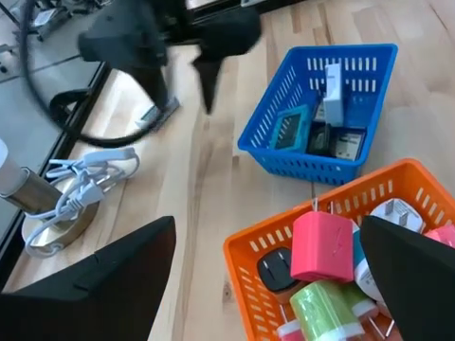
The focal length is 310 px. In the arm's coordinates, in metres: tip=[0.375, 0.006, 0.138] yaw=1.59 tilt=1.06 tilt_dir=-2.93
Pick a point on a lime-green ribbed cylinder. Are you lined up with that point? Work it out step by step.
Lime-green ribbed cylinder: at (327, 310)
Spot straight below the gripper: (310, 300)
Error right in the image ≈ 0.008 m
Error up in the image ≈ -0.005 m
Image right, in the arm's axes = (cos(yaw), sin(yaw)) = (cos(1.59), sin(1.59)) = (-0.019, 1.000)
Image up, in the arm's axes = (-sin(yaw), cos(yaw)) = (-1.000, -0.019)
Move = error right * image right + error up * image up = 0.008 * (-0.019, 1.000) + (-0.005) * (-1.000, -0.019) = (0.005, 0.008) m
Target = tip + move = (0.375, 0.006) + (0.005, 0.008) = (0.380, 0.014) m
Length of the move = sqrt(0.005^2 + 0.008^2) = 0.009 m
Lined up (within 0.02 m)? 0.009 < 0.02, so yes
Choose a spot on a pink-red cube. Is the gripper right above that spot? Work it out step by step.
Pink-red cube: at (321, 248)
Spot straight below the gripper: (310, 300)
Error right in the image ≈ 0.012 m
Error up in the image ≈ 0.027 m
Image right, in the arm's axes = (cos(yaw), sin(yaw)) = (cos(1.59), sin(1.59)) = (-0.019, 1.000)
Image up, in the arm's axes = (-sin(yaw), cos(yaw)) = (-1.000, -0.019)
Move = error right * image right + error up * image up = 0.012 * (-0.019, 1.000) + 0.027 * (-1.000, -0.019) = (-0.027, 0.011) m
Target = tip + move = (0.375, 0.006) + (-0.027, 0.011) = (0.348, 0.017) m
Length of the move = sqrt((-0.027)^2 + 0.011^2) = 0.029 m
Lined up (within 0.02 m)? 0.029 >= 0.02, so no
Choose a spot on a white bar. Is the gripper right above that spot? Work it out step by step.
White bar: at (332, 80)
Spot straight below the gripper: (310, 300)
Error right in the image ≈ 0.047 m
Error up in the image ≈ 0.210 m
Image right, in the arm's axes = (cos(yaw), sin(yaw)) = (cos(1.59), sin(1.59)) = (-0.019, 1.000)
Image up, in the arm's axes = (-sin(yaw), cos(yaw)) = (-1.000, -0.019)
Move = error right * image right + error up * image up = 0.047 * (-0.019, 1.000) + 0.210 * (-1.000, -0.019) = (-0.211, 0.043) m
Target = tip + move = (0.375, 0.006) + (-0.211, 0.043) = (0.164, 0.049) m
Length of the move = sqrt((-0.211)^2 + 0.043^2) = 0.215 m
Lined up (within 0.02 m)? 0.215 >= 0.02, so no
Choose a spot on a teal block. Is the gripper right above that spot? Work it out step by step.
Teal block: at (290, 132)
Spot straight below the gripper: (310, 300)
Error right in the image ≈ -0.002 m
Error up in the image ≈ 0.170 m
Image right, in the arm's axes = (cos(yaw), sin(yaw)) = (cos(1.59), sin(1.59)) = (-0.019, 1.000)
Image up, in the arm's axes = (-sin(yaw), cos(yaw)) = (-1.000, -0.019)
Move = error right * image right + error up * image up = -0.002 * (-0.019, 1.000) + 0.170 * (-1.000, -0.019) = (-0.170, -0.005) m
Target = tip + move = (0.375, 0.006) + (-0.170, -0.005) = (0.205, 0.001) m
Length of the move = sqrt((-0.170)^2 + (-0.005)^2) = 0.170 m
Lined up (within 0.02 m)? 0.170 >= 0.02, so no
